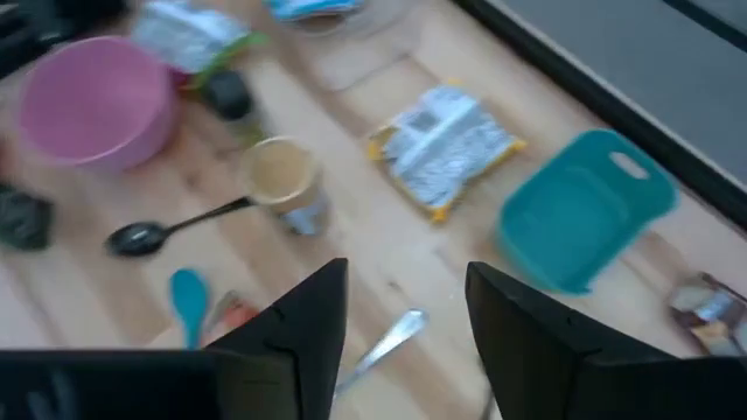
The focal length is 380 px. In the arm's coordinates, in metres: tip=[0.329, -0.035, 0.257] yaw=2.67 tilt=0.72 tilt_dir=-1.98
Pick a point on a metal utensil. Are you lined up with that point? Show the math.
Metal utensil: at (411, 324)
Going straight down, the gripper lands at: (400, 330)
Gap right in the image ≈ 0.011 m
Gap up in the image ≈ 0.005 m
Image right, in the arm's axes = (cos(yaw), sin(yaw)) = (cos(2.67), sin(2.67)) = (-0.891, 0.454)
Image up, in the arm's axes = (-sin(yaw), cos(yaw)) = (-0.454, -0.891)
Move = gap right · image right + gap up · image up = 0.011 · (-0.891, 0.454) + 0.005 · (-0.454, -0.891) = (-0.012, 0.001) m
New position = tip + move = (0.329, -0.035) + (-0.012, 0.001) = (0.317, -0.034) m
Distance to move = √((-0.012)² + 0.001²) = 0.012 m
Lined up (within 0.02 m)? 0.012 < 0.02, so yes
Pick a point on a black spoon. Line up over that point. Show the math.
Black spoon: at (138, 239)
Going straight down, the gripper lands at: (400, 330)
Gap right in the image ≈ -0.262 m
Gap up in the image ≈ 0.085 m
Image right, in the arm's axes = (cos(yaw), sin(yaw)) = (cos(2.67), sin(2.67)) = (-0.891, 0.454)
Image up, in the arm's axes = (-sin(yaw), cos(yaw)) = (-0.454, -0.891)
Move = gap right · image right + gap up · image up = -0.262 · (-0.891, 0.454) + 0.085 · (-0.454, -0.891) = (0.195, -0.195) m
New position = tip + move = (0.329, -0.035) + (0.195, -0.195) = (0.524, -0.230) m
Distance to move = √(0.195² + (-0.195)²) = 0.276 m
Already lined up (within 0.02 m)? 0.276 ≥ 0.02, so no
